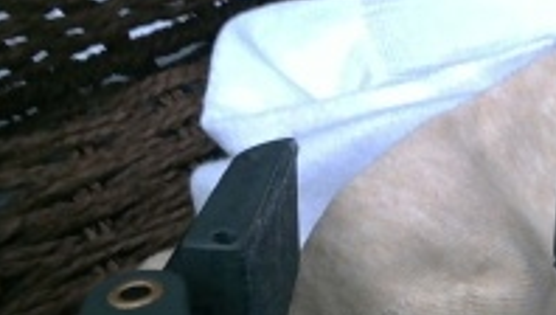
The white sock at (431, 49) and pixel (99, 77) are 96 mm apart.
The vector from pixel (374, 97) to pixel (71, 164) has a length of 87 mm.
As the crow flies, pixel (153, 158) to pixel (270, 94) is 40 mm.
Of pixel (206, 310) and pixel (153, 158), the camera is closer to pixel (206, 310).
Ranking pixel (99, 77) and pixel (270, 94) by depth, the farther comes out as pixel (99, 77).
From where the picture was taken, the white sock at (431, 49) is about 167 mm away.
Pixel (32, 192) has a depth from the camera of 174 mm.
